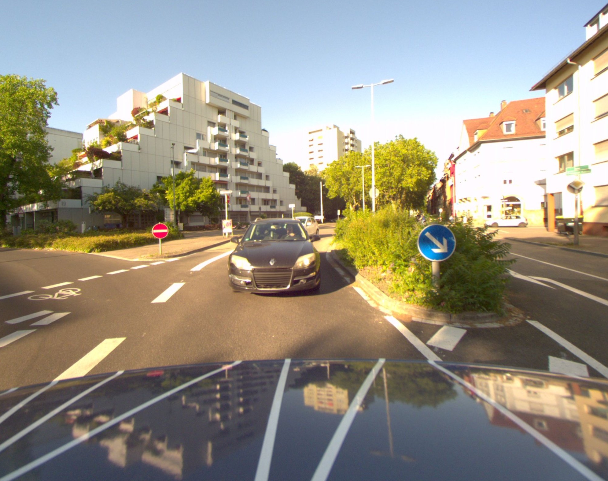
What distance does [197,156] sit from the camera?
45378mm

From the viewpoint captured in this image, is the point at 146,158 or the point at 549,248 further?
the point at 146,158

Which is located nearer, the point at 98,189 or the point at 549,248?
the point at 549,248

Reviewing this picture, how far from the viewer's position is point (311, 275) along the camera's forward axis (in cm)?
499

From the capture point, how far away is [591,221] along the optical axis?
19399 millimetres

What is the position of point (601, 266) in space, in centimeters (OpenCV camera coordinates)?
(964, 82, 976)

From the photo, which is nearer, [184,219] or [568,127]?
[568,127]

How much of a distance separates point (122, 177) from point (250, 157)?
2517 cm

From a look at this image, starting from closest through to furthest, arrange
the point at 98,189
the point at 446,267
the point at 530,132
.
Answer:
the point at 446,267 < the point at 98,189 < the point at 530,132

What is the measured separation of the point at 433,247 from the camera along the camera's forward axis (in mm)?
4554

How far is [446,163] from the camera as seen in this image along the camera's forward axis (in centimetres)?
6973

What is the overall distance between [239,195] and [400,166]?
29.3 meters

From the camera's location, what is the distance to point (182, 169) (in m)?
43.3

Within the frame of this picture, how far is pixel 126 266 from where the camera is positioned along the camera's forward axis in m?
9.30

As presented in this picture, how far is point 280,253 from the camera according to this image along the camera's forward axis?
18.0ft

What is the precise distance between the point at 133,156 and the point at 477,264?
44443 millimetres

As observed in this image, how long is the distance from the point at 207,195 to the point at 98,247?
2429cm

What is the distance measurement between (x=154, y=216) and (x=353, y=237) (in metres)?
41.5

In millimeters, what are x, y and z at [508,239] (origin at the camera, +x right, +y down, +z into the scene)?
(13998, -151, 20116)

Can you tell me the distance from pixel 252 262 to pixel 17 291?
245 inches

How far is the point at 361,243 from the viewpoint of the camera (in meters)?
7.49

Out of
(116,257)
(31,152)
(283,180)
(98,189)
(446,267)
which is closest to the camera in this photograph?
(446,267)

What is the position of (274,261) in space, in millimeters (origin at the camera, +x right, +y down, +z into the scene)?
(-587, 385, 5253)
